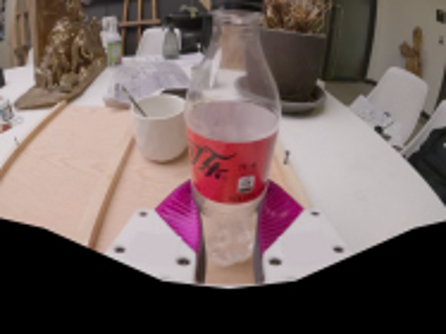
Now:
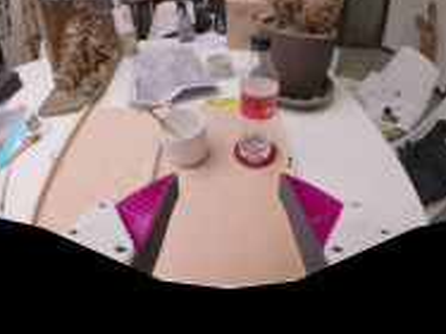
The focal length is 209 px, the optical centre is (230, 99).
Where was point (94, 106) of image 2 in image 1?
[69, 103]
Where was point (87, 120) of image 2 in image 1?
[59, 115]
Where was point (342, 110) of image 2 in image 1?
[336, 116]
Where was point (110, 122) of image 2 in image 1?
[82, 118]
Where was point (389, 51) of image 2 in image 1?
[374, 82]
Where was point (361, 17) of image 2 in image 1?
[345, 51]
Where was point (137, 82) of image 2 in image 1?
[116, 86]
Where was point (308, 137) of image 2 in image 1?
[303, 138]
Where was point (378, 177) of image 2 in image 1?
[387, 175]
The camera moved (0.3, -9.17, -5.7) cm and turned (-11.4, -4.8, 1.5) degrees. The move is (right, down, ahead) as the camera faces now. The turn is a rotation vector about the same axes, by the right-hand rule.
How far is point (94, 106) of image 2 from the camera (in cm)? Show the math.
Match in image 1: (69, 103)
Lens distortion: too large to triangulate
Depth by eye ≈ 55.5 cm
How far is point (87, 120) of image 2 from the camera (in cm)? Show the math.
Match in image 1: (59, 115)
Lens distortion: too large to triangulate
Depth by eye ≈ 49.4 cm
